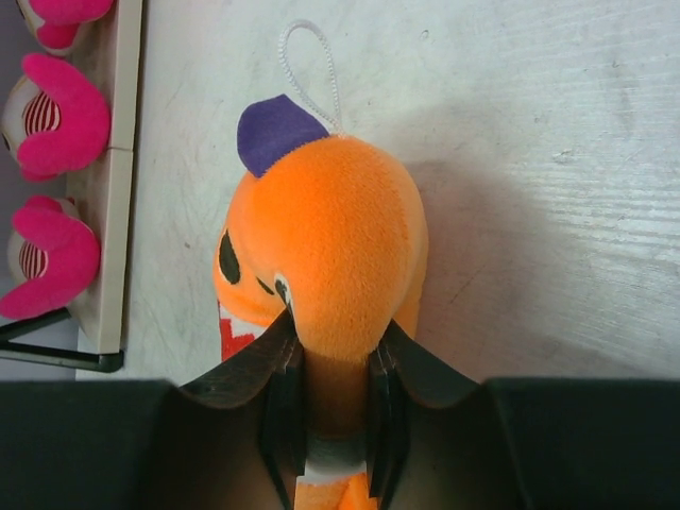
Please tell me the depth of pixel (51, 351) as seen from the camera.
approx. 48.7 cm
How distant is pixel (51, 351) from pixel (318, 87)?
approx. 46.2 cm
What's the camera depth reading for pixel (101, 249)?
approx. 46.3 cm
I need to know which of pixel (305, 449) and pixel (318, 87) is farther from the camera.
pixel (318, 87)
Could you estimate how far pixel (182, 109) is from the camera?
approx. 37.6 cm
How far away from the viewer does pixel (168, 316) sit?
approx. 39.1 cm
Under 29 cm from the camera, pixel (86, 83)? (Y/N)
N
